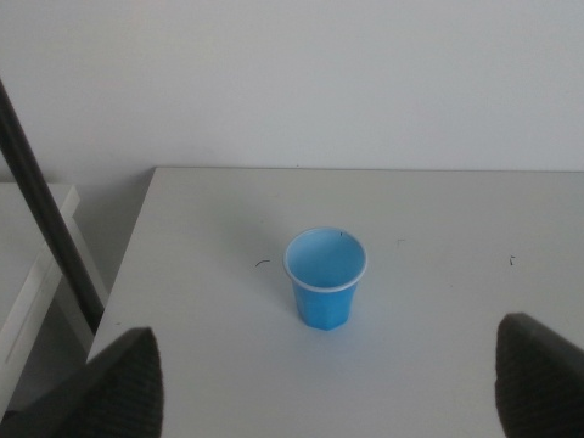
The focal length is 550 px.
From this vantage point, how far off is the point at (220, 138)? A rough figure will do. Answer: About 66 cm
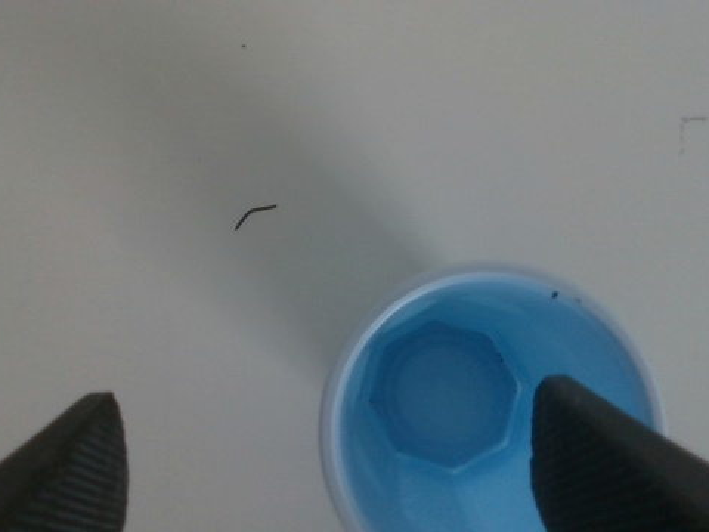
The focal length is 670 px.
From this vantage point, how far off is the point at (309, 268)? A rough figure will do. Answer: About 23 cm
